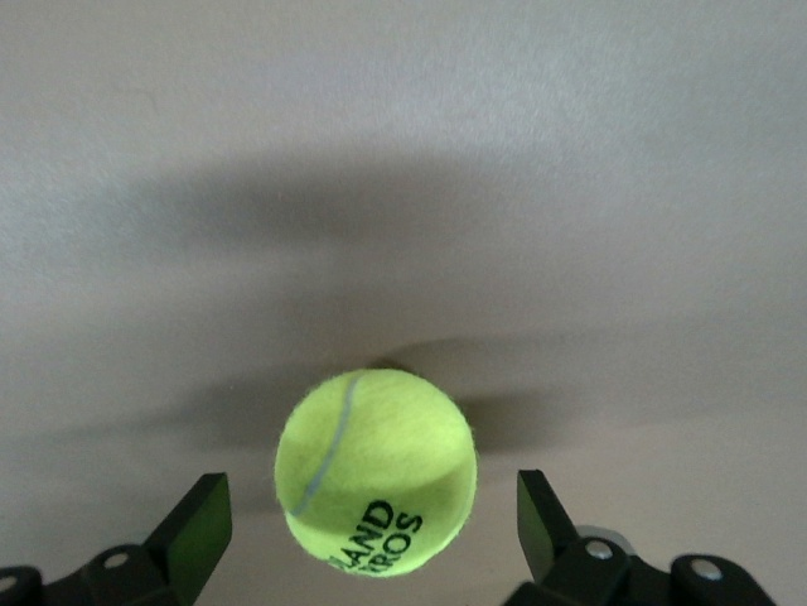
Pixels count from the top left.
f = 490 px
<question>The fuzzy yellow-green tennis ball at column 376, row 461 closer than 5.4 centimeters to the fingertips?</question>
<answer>Yes</answer>
